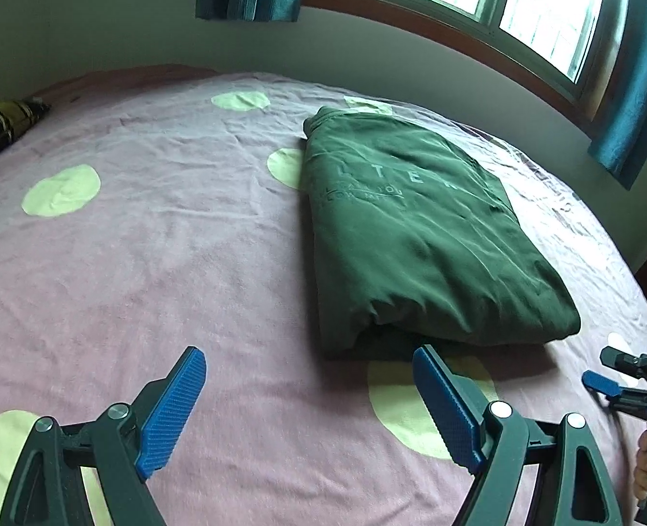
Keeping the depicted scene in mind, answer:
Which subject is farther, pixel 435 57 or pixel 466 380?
pixel 435 57

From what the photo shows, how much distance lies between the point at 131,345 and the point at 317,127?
317 millimetres

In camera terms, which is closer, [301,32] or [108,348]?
[108,348]

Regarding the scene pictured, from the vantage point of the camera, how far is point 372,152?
0.299 metres

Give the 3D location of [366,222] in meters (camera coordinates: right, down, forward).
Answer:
(0.029, -0.027, 0.198)

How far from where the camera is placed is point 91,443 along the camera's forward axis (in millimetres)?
48

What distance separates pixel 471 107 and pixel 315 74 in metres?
0.469

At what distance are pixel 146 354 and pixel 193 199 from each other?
0.549 feet

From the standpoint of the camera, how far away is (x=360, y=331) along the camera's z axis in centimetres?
16.4

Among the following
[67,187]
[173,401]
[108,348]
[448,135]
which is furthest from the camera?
[448,135]

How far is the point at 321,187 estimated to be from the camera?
24.3 cm

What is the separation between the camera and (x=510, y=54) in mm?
599

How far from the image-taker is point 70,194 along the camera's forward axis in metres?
0.243

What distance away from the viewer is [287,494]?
0.116 m

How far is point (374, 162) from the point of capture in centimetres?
27.7

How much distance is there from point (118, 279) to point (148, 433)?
0.170 meters

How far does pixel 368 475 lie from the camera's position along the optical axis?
0.431 ft

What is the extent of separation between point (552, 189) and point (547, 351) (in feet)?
1.946

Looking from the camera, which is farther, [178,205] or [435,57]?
[435,57]

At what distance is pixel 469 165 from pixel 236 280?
0.322 meters

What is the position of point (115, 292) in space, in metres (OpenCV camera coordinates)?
(-0.151, 0.021, 0.176)

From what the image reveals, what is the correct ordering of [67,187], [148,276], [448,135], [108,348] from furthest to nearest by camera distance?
[448,135]
[67,187]
[148,276]
[108,348]

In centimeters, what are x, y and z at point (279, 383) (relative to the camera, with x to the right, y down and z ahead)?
(-2.5, 7.2, 16.4)
